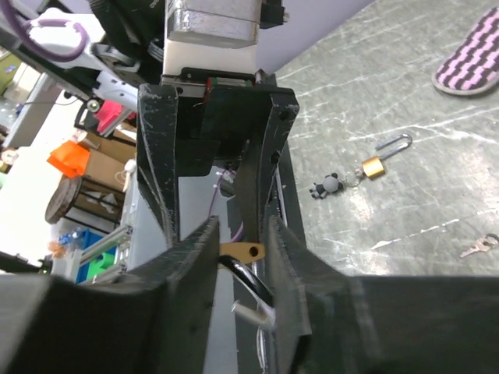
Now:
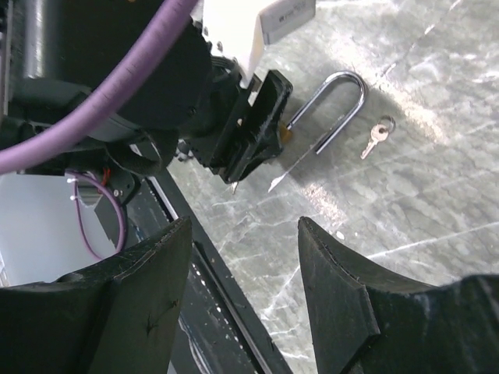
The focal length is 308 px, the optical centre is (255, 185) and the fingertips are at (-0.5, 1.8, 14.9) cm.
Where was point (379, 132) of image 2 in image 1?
[483, 244]
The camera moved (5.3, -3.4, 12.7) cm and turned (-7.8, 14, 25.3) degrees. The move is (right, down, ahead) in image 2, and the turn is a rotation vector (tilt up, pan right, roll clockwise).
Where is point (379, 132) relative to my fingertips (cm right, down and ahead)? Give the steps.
Match in image 1: (483, 244)
Lens distortion: small
Without the rotation = (483, 244) rotated by (7.8, -14, -25.3) degrees = (379, 123)
Shift in y = 123 - 132 = -9 px, too small to triangulate
Estimated depth ~ 27.6 cm
Right of the camera = (x - centre x) * depth / focal length = (379 - 255) * 27.6 / 308 = 11.1 cm
Down from the camera = (y - centre y) * depth / focal length = (132 - 185) * 27.6 / 308 = -4.7 cm
From the fingertips = (right, down, depth) - fingertips = (11.1, -4.7, 27.6) - (-0.5, 1.8, 14.9) = (11.6, -6.5, 12.7) cm
Between the fingers? no
